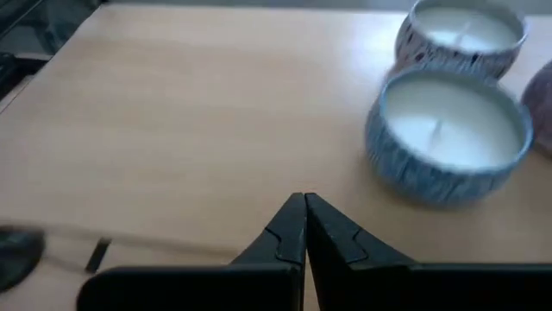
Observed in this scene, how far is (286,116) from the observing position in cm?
16.2

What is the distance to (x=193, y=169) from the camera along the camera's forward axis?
0.475 feet

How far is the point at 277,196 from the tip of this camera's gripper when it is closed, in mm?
28

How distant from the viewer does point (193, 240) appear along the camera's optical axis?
0.411 ft

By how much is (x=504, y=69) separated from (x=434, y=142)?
62mm

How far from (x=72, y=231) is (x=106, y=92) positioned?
9.1cm

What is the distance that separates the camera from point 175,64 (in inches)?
7.51

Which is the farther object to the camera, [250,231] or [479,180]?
[250,231]

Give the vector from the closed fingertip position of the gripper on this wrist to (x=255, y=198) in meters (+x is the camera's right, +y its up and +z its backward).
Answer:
(-0.023, -0.002, -0.025)

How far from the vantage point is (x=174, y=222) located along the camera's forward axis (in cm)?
13.0

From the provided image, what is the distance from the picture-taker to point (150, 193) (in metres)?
0.138

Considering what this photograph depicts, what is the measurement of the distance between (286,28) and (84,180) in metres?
0.165

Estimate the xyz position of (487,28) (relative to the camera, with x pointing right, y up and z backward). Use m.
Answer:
(0.109, 0.067, -0.145)

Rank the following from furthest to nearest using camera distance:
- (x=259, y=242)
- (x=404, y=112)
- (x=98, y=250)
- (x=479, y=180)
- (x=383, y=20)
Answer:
(x=98, y=250)
(x=383, y=20)
(x=404, y=112)
(x=479, y=180)
(x=259, y=242)

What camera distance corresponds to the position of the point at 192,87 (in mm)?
178

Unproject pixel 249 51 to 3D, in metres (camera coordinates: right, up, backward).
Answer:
(-0.022, 0.073, -0.195)

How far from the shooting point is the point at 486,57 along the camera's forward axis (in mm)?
129

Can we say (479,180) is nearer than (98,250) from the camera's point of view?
Yes

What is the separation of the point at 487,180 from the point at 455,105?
0.120ft

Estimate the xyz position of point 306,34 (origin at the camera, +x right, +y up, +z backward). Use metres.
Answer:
(0.019, 0.088, -0.202)

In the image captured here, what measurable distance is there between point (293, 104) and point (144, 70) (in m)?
0.107

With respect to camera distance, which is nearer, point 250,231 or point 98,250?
point 250,231

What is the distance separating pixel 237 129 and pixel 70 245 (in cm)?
24.2

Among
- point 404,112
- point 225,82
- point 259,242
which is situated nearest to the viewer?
point 259,242

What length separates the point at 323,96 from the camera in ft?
0.556

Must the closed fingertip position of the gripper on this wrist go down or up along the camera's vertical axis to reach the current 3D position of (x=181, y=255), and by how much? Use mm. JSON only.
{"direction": "down", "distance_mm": 25}

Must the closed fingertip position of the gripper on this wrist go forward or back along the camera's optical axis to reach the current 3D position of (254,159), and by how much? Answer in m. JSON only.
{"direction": "forward", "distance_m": 0.038}
